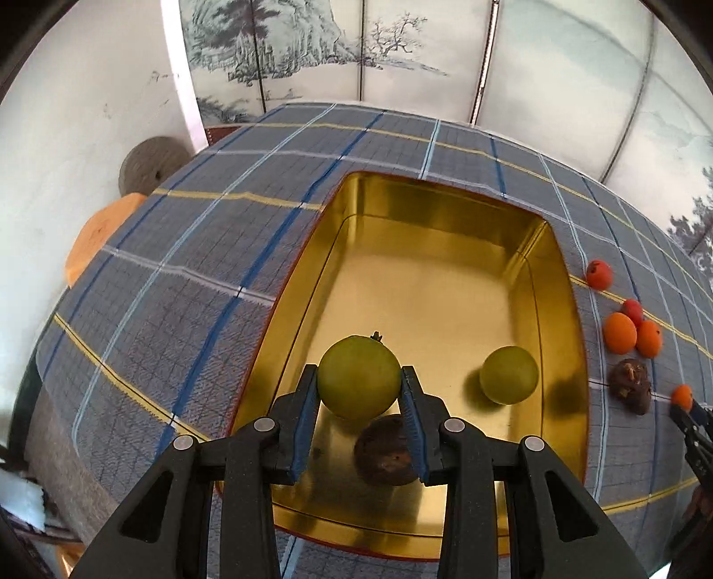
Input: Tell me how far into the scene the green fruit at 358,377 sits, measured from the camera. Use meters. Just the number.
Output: 0.101
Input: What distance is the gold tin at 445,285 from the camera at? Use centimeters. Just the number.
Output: 20.4
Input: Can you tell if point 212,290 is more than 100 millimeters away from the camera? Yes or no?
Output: Yes
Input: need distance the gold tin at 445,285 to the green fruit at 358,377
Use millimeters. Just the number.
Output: 130
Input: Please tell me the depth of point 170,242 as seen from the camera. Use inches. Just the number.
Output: 9.0
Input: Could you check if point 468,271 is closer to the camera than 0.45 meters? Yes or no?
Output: Yes
